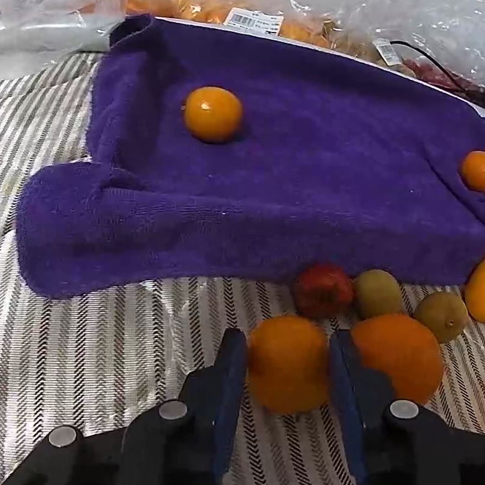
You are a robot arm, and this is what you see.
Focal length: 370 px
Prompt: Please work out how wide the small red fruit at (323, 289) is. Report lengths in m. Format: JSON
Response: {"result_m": 0.026}

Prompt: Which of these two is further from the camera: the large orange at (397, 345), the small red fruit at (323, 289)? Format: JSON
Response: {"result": "small red fruit"}

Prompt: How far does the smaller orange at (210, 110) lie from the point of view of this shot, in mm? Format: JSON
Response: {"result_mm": 196}

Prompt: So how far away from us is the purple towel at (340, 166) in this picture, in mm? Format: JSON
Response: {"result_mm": 239}

